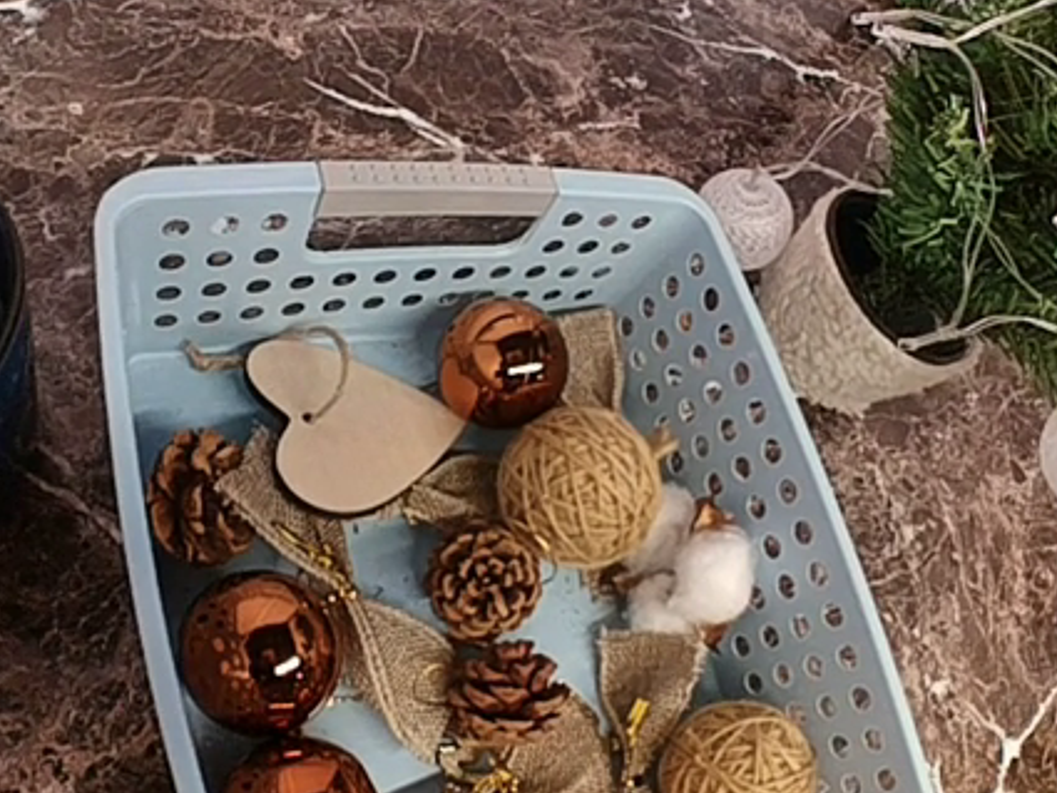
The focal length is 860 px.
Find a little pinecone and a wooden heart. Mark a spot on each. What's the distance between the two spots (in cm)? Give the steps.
Little pinecone: at (508, 694), depth ≈ 24.5 cm
Wooden heart: at (364, 441), depth ≈ 27.3 cm
Offset in the image plane ≈ 8.9 cm
Depth offset = 27.3 - 24.5 = 2.8 cm
Straight-line distance = √(offset in the image plane² + depth offset²) = √(8.9² + 2.8²) = 9.3 cm
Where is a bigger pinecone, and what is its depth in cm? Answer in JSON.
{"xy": [197, 528], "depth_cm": 22.5}
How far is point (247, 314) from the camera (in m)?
0.27
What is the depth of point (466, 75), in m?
0.40
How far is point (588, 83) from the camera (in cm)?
43.5
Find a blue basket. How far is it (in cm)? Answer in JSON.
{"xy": [210, 259], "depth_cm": 23.6}
